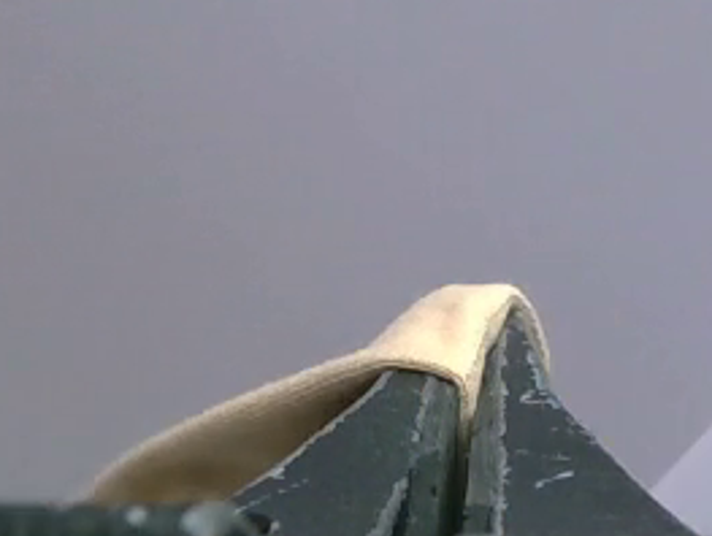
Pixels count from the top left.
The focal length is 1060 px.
From the viewpoint of this photo, pixel (247, 269) is 32.7 in away.
The camera sees pixel (36, 315) at a depth of 32.1 in.
The camera sees pixel (374, 280) at a depth of 34.0 in.
From the viewpoint of this photo, pixel (702, 518) is 42.2 in away.
The depth of pixel (672, 372) is 39.9 in.
The z-distance from the camera to pixel (158, 147) is 29.6 in.
As the crow flies, pixel (431, 109) to pixel (702, 518) is 22.3 in.
From the viewpoint of this photo, pixel (431, 109) is 30.5 in away.
